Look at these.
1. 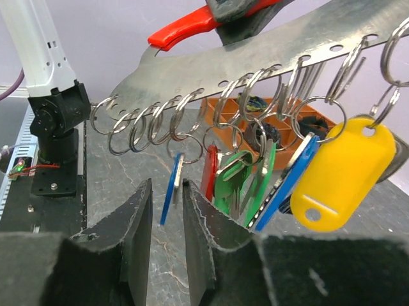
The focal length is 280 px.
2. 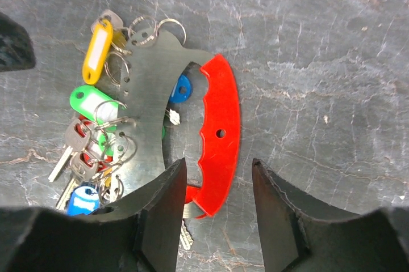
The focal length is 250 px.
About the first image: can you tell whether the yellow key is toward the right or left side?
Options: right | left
right
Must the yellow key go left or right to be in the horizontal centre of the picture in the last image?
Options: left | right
right
